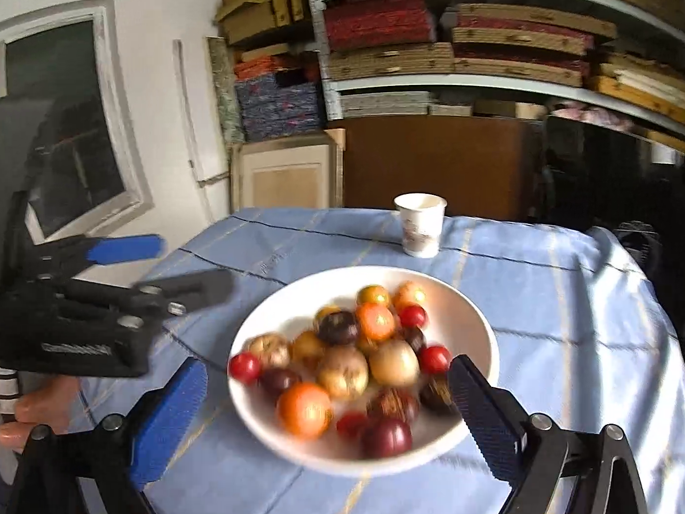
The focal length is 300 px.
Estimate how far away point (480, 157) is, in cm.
101.5
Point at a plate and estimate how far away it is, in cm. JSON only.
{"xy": [459, 325], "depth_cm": 28.7}
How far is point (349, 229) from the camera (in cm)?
55.2
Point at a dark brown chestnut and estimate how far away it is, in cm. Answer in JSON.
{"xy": [339, 328], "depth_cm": 25.7}
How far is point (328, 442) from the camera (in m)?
0.208
